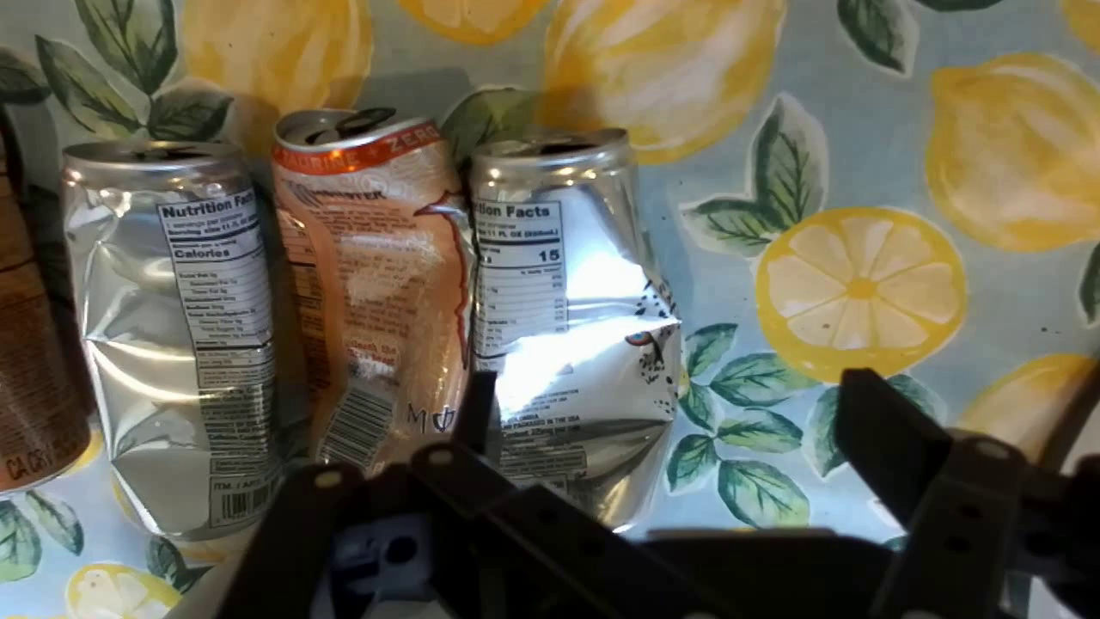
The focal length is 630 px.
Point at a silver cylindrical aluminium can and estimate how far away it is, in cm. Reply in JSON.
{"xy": [158, 199], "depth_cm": 20.8}
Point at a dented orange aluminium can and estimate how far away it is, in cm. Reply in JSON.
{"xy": [368, 187], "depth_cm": 20.1}
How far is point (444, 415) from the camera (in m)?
0.23
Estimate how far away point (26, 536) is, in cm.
33.9
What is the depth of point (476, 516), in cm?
9.4
